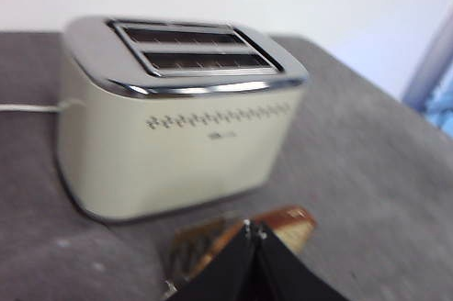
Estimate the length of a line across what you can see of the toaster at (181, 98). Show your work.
Actual size ≈ 21.3 cm
Edges: (176, 207), (186, 23)
Apparent size = √((186 − 176)² + (207 − 23)²) = 184 px
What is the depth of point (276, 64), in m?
0.479
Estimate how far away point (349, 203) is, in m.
0.608
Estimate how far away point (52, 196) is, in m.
0.454
